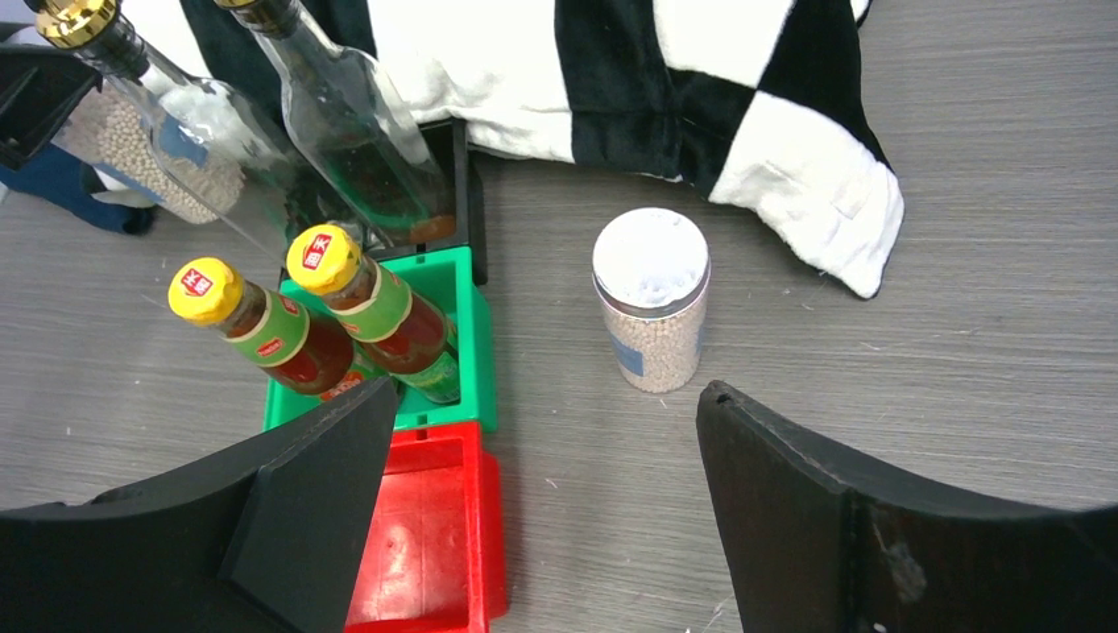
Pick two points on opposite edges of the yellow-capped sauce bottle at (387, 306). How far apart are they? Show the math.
Physical span ≈ 4.1 cm
Endpoints: (358, 342), (407, 282)
Span in the image = √((407 - 358)² + (342 - 282)²) = 77 px
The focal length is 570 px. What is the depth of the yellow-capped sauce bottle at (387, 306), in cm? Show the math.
Depth = focal length × physical span / span in the image = 570 × 4.1 / 77 = 30.4 cm
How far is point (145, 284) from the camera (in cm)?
53.5
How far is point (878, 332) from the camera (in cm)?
38.9
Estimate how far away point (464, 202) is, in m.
0.40
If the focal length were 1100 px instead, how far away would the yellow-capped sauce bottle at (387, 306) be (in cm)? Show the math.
Depth = focal length × physical span / span in the image = 1100 × 4.1 / 77 = 58.6 cm
